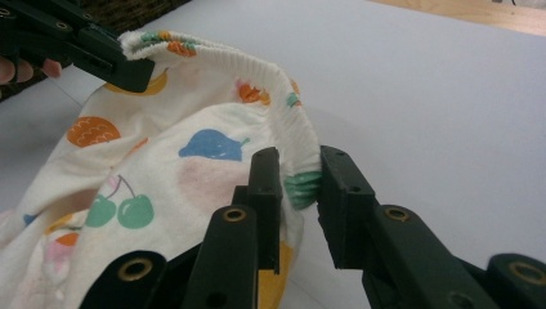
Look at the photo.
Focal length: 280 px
**Question:** Is it the spot at (464, 152) or the spot at (362, 75) that's farther from the camera?
**Answer:** the spot at (362, 75)

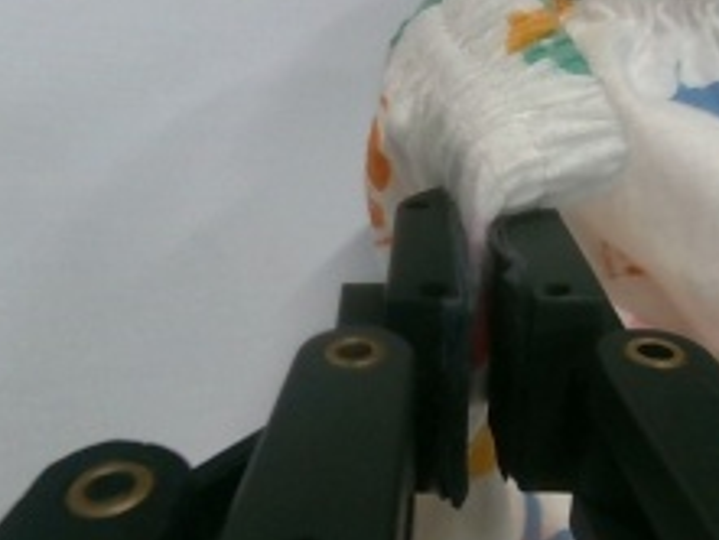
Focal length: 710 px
**Question:** Is it the spot at (333, 333) or the spot at (369, 40) that's farther from the camera?
**Answer:** the spot at (369, 40)

